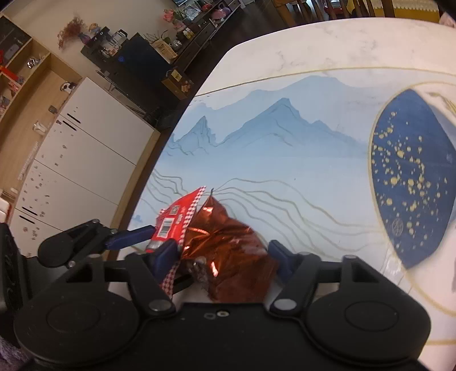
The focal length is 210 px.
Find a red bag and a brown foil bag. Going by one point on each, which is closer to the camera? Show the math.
Red bag: pixel (177, 220), depth ≈ 16.4 cm
Brown foil bag: pixel (228, 248), depth ≈ 13.2 cm
Depths: 13.2 < 16.4
Closer to the camera: brown foil bag
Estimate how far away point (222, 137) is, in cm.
27.8
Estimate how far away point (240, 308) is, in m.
0.057
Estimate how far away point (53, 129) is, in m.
1.204
